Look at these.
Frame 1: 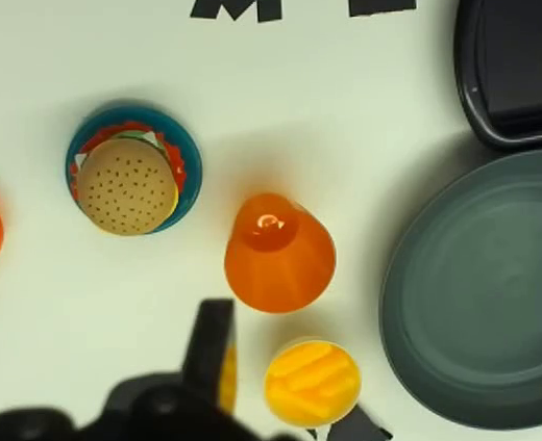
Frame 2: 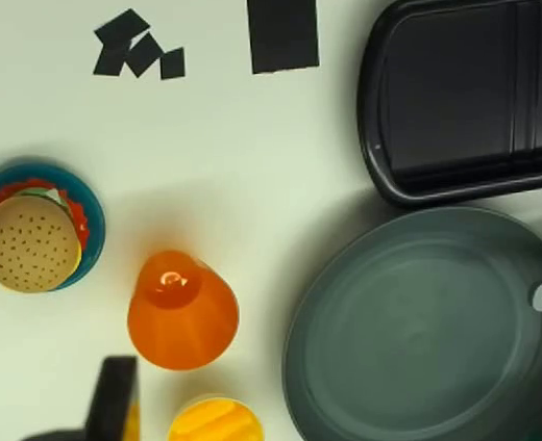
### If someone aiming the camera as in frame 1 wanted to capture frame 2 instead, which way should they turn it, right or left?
right

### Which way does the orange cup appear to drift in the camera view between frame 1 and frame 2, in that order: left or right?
left

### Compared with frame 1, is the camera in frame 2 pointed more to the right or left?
right

